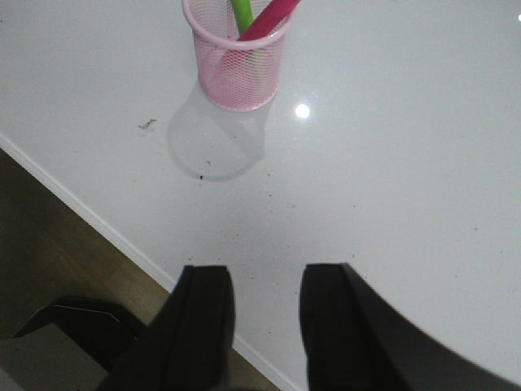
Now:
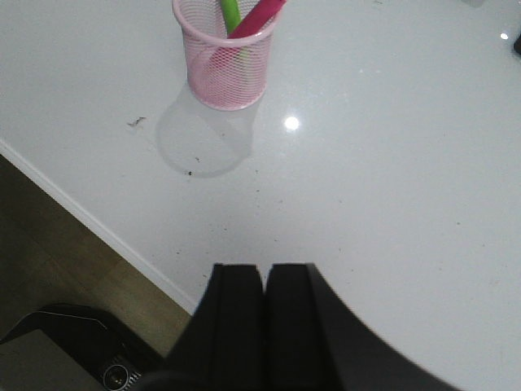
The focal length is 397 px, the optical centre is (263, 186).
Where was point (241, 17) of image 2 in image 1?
[253, 17]
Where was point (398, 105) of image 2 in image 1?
[415, 105]
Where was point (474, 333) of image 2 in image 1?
[492, 343]
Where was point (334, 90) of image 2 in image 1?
[348, 90]
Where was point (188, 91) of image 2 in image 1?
[199, 92]
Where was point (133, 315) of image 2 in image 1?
[144, 308]
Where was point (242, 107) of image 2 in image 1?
[254, 108]
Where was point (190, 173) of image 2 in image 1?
[201, 177]
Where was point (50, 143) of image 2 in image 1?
[60, 147]
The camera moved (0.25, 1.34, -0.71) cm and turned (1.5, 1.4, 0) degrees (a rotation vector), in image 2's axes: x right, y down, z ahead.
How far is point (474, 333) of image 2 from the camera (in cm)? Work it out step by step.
In image 1: (492, 343)
Lens distortion: small
Without the rotation = (492, 343) rotated by (-1.5, -1.4, 0) degrees = (482, 353)
Parallax in y = 353 - 333 = 20 px
Pixels from centre = 353 - 186 = 167 px
Depth = (focal length * move down - pixels from centre * move ahead) / parallax = (397 * 1.34 - 167 * (-0.71)) / 20 = (531.98 - (-118.57)) / 20 = 650.55 / 20 = 32.5 cm
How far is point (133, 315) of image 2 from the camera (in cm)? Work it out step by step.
In image 1: (144, 308)
Lens distortion: small
Without the rotation = (144, 308) rotated by (-1.5, -1.4, 0) degrees = (132, 320)
Parallax in y = 320 - 315 = 5 px, too small to triangulate
Depth by eye ~ 100.1 cm
